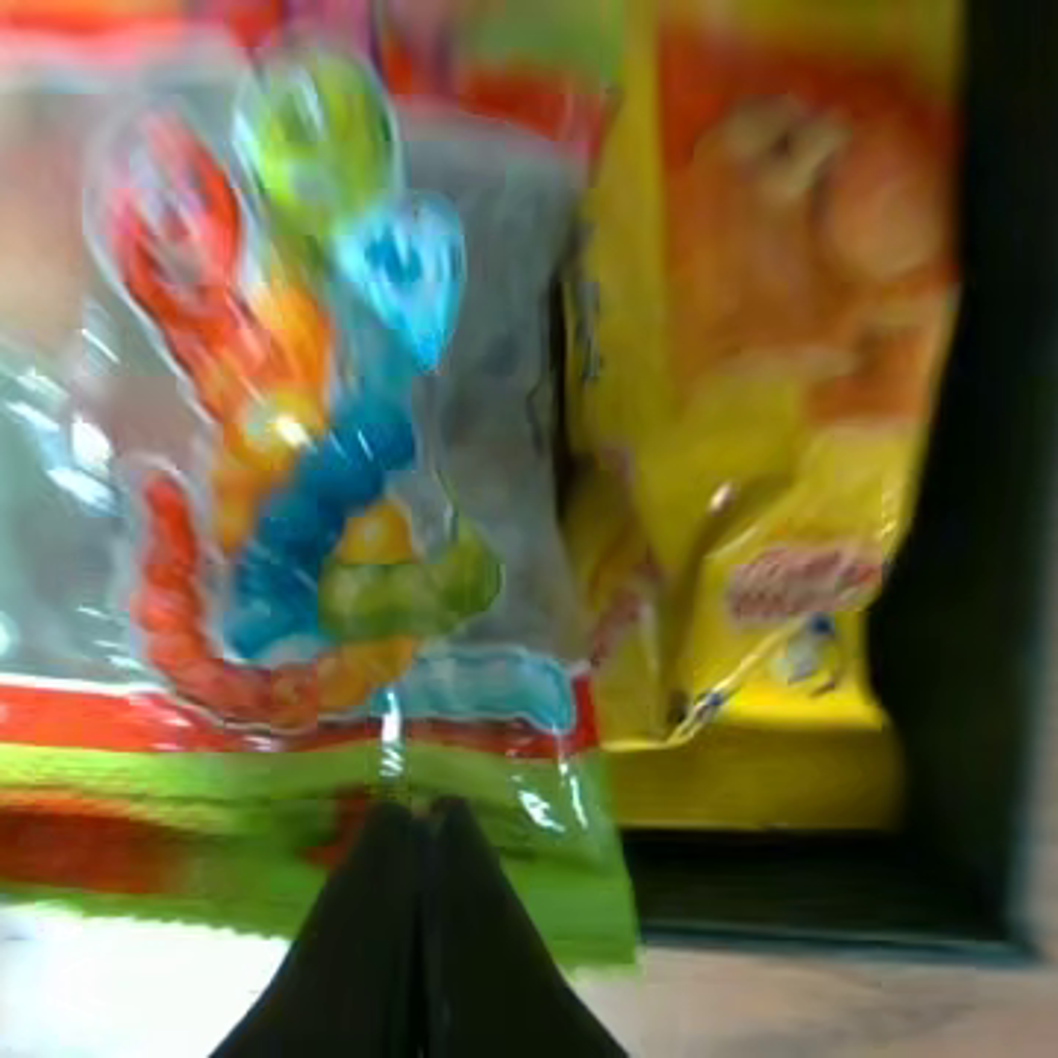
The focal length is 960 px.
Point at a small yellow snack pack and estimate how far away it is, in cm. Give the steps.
Pixel: (768, 292)
Edge pixels: (571, 374), (936, 374)
Apparent span = 936 − 571 = 365 px
Physical span ≈ 4.4 cm
Distance from the camera = focal length × physical span ÷ apparent span = 960 × 4.4 ÷ 365 = 11.6 cm
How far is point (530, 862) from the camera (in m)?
0.10
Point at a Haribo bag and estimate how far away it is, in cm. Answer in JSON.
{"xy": [69, 553], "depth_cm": 10.8}
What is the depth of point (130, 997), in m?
0.20
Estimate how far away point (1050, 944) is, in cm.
19.1
